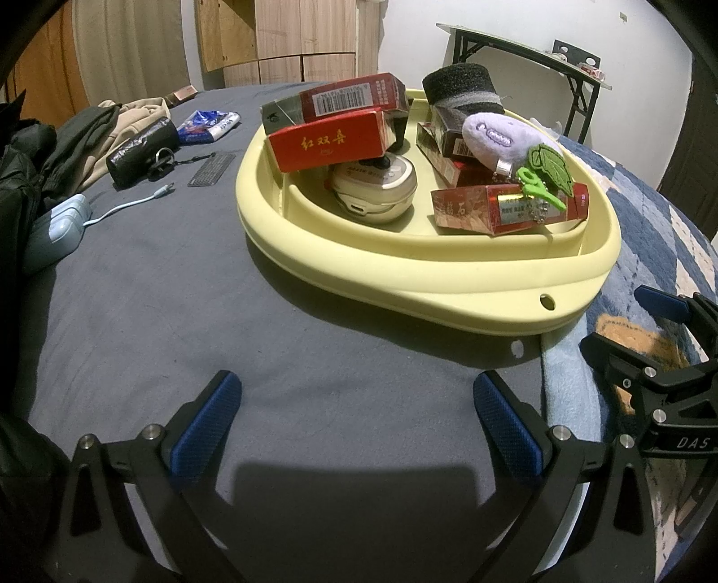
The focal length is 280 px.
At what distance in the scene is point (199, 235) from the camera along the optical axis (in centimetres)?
15.1

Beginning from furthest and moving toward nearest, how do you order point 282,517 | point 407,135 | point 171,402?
point 407,135 > point 171,402 > point 282,517

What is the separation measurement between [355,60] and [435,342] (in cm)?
177.3

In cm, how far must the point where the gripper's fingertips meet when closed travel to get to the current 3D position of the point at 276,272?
6.1

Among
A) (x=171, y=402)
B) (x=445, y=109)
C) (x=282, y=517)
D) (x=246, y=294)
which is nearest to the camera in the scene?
(x=282, y=517)

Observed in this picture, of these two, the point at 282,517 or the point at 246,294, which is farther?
the point at 246,294

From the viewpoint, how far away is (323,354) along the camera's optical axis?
0.11 m

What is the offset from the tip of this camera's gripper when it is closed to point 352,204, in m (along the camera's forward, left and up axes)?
(0.009, 0.002, 0.082)

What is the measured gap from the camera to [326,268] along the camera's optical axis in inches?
3.76

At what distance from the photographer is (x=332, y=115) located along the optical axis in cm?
12.8

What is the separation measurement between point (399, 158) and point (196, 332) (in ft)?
0.47

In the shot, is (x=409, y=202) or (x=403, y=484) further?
(x=409, y=202)

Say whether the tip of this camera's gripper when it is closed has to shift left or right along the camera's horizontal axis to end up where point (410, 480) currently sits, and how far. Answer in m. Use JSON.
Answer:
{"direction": "right", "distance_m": 0.020}

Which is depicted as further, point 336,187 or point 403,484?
point 336,187

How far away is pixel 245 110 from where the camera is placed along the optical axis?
283 millimetres

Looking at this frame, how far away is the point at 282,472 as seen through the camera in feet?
0.27

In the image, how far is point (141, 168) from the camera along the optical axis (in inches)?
7.84

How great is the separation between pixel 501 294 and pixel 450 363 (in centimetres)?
3.7

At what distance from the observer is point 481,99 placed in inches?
6.54

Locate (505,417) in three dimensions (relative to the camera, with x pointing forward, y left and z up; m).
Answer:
(0.076, -0.050, -0.041)

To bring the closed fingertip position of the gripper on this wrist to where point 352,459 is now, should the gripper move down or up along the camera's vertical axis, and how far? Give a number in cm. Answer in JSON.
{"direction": "down", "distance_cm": 2.4}

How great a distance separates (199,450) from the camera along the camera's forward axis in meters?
0.07

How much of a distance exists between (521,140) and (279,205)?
0.14 m

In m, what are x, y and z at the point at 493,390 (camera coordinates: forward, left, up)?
(0.087, -0.050, -0.035)

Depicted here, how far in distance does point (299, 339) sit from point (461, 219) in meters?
0.09

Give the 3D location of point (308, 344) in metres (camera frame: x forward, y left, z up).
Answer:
(0.113, 0.020, -0.021)
